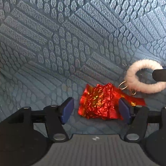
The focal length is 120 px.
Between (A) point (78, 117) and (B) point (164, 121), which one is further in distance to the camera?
(A) point (78, 117)

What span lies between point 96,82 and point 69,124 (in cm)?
8.1

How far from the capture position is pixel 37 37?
144mm

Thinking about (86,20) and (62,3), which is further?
(86,20)

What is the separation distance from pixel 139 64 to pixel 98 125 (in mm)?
106

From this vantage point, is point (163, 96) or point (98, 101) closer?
point (98, 101)

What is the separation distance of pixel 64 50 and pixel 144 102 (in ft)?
0.490

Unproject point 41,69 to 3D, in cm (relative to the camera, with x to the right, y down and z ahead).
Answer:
(-6.1, -1.9, 17.7)

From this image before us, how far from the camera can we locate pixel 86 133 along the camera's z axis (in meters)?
0.156

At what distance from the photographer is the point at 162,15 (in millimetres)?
135

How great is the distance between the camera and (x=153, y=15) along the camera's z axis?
135mm

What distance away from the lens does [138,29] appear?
155mm

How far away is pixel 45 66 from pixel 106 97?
0.097 meters

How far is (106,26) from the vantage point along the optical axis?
0.148 meters

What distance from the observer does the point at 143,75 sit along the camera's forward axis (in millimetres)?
187

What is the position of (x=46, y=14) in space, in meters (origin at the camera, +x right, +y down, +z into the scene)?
(-0.045, -0.078, 0.125)

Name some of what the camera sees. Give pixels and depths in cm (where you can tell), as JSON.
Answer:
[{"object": "crumpled red foil packet", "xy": [99, 102], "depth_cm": 16.0}, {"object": "fluffy white ring", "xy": [143, 77]}, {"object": "blue textured cushion", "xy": [80, 25], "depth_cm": 14.2}]

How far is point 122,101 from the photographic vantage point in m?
0.125
